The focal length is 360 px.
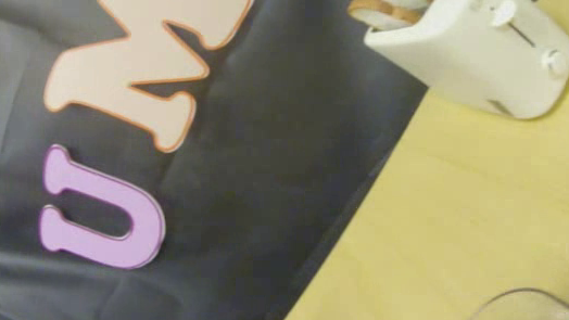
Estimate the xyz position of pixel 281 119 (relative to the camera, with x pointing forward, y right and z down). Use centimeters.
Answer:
(63.5, -0.5, -8.4)

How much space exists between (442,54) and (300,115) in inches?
14.06

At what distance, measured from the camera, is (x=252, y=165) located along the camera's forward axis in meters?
0.651

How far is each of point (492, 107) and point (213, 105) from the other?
456 mm

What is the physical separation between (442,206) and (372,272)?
156mm

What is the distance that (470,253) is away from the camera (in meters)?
0.331

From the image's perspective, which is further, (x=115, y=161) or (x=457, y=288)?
(x=115, y=161)

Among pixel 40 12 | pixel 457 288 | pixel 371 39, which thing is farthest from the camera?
pixel 40 12

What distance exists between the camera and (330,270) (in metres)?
0.591

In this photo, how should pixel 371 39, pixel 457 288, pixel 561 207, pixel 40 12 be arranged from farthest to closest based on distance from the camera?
1. pixel 40 12
2. pixel 371 39
3. pixel 457 288
4. pixel 561 207

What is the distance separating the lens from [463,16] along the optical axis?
0.254m

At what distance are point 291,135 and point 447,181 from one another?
1.000 feet

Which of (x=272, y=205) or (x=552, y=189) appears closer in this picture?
(x=552, y=189)

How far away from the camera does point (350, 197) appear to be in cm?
68.0

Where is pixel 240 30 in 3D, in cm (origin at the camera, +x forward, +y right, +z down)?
(58.7, -7.8, -26.5)

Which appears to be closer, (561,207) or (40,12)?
(561,207)

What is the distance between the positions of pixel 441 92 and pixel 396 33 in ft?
0.480

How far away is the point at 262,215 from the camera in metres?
0.673

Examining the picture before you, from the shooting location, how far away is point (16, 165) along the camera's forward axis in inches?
23.80

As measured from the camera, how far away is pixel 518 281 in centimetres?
25.3

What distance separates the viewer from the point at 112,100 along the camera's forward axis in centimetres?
59.4

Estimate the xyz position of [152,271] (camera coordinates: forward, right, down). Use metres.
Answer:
(0.684, -0.289, 0.267)

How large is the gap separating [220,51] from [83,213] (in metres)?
0.462
